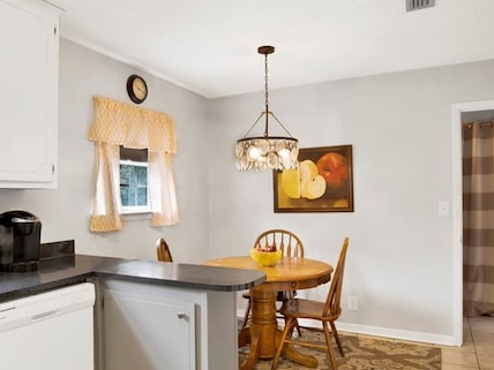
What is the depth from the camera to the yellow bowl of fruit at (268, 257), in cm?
311.1
